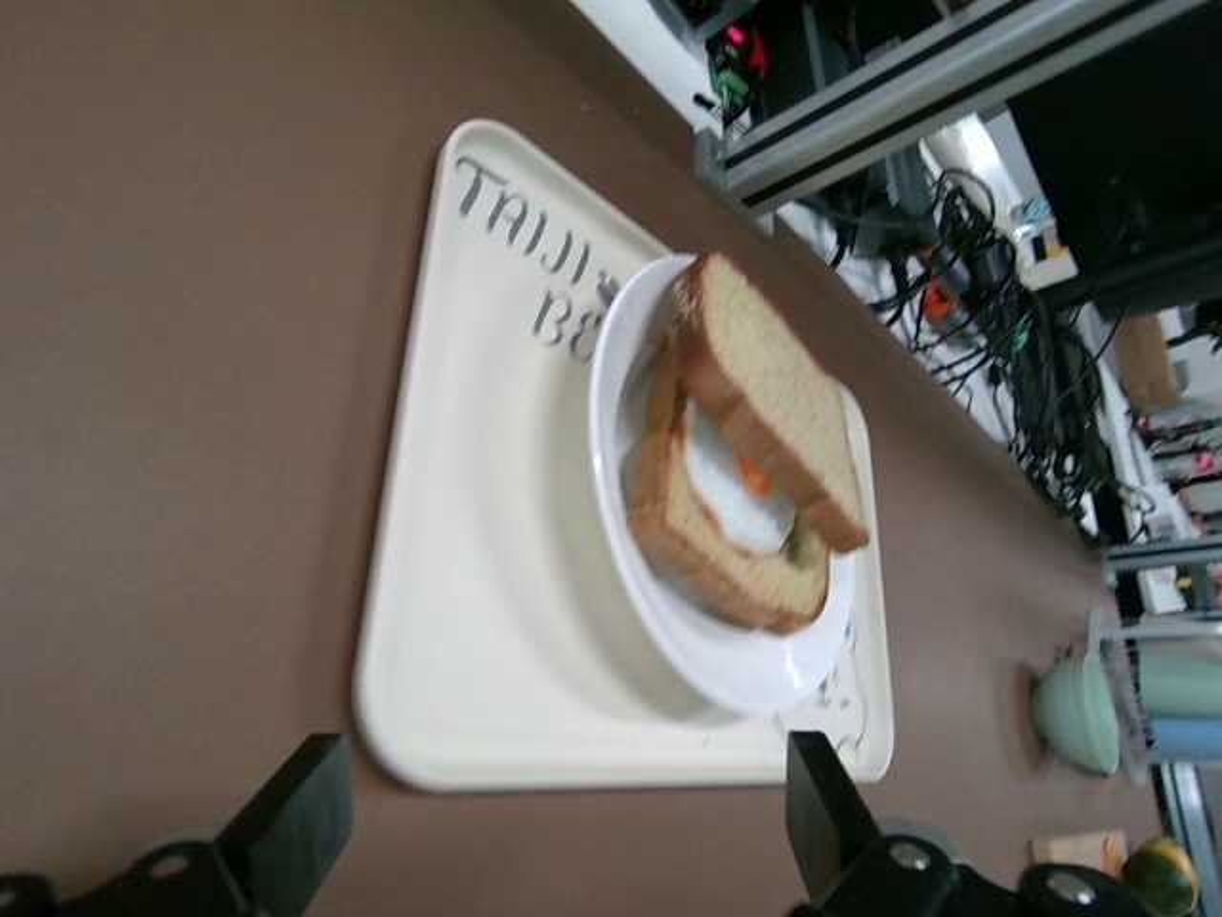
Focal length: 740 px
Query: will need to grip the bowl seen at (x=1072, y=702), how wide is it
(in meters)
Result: Probably around 0.077 meters.
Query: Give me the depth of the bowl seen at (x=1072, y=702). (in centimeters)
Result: Looks like 75.5 centimeters.
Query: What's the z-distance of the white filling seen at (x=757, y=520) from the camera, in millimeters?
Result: It's roughly 355 millimeters from the lens.
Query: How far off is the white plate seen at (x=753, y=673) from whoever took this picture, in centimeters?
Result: It's about 35.8 centimeters away.
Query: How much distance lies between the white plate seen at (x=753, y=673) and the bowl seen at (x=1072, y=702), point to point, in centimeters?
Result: About 58.4 centimeters.
